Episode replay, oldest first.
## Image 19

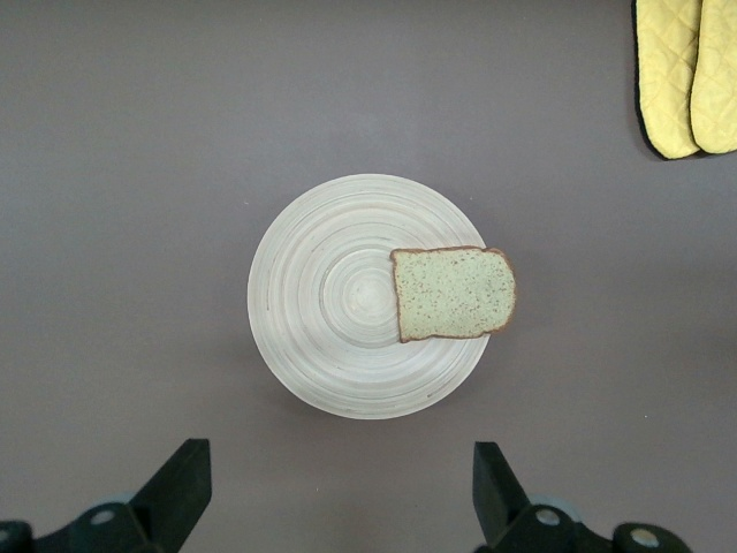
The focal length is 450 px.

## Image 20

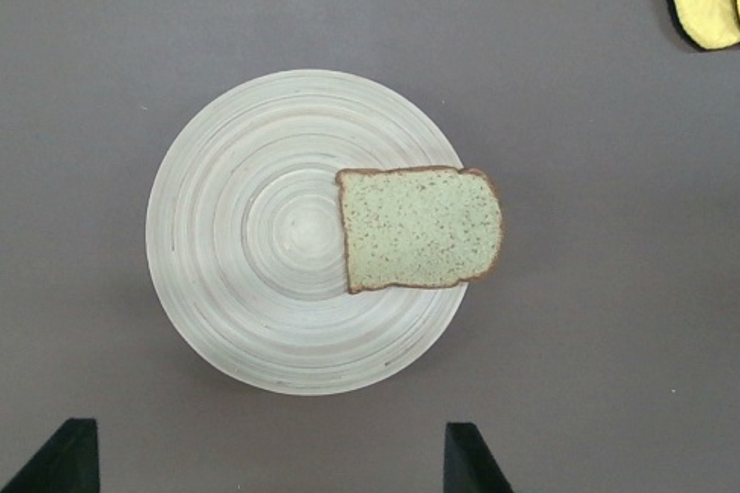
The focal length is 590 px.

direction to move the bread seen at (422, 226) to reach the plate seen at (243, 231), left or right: left
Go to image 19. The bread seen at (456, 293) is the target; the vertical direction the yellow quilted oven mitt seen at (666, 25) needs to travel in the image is down.
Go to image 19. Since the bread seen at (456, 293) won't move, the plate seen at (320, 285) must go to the right in the image to meet it.
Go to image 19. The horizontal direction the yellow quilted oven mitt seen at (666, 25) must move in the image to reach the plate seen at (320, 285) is left.
